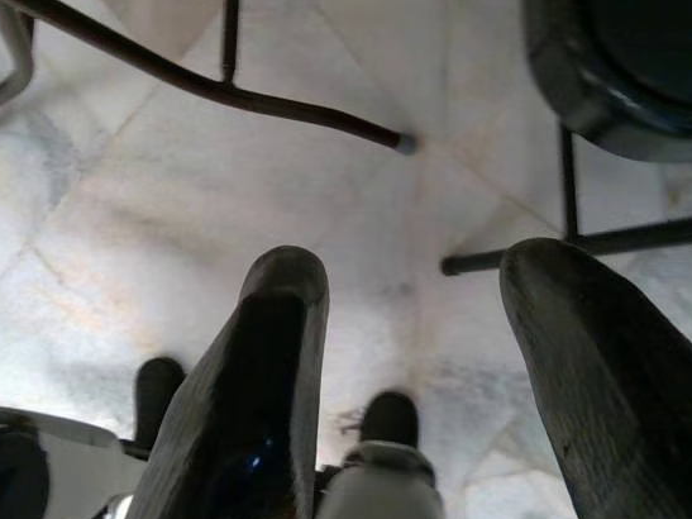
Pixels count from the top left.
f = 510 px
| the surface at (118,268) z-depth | 0.681m. |
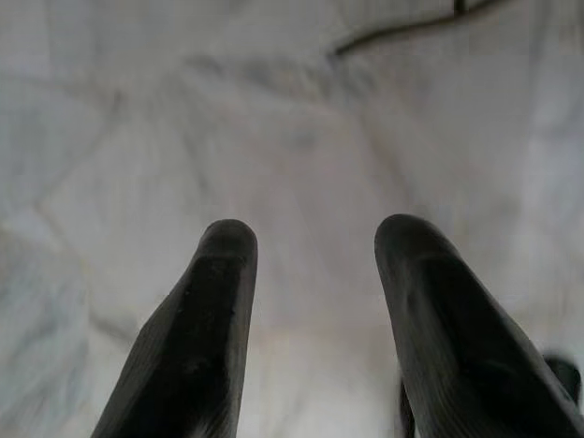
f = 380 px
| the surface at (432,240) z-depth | 0.088m. |
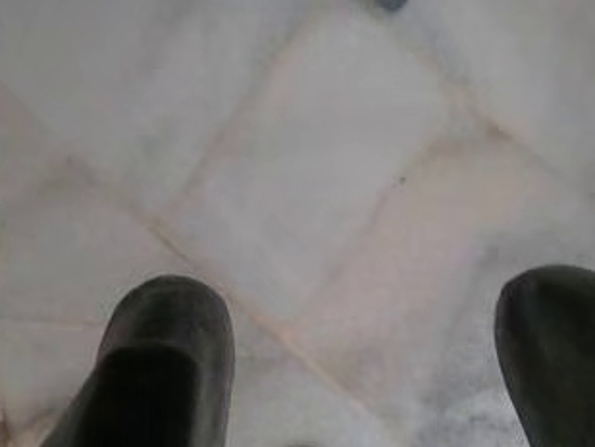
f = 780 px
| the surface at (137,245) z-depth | 0.672m. |
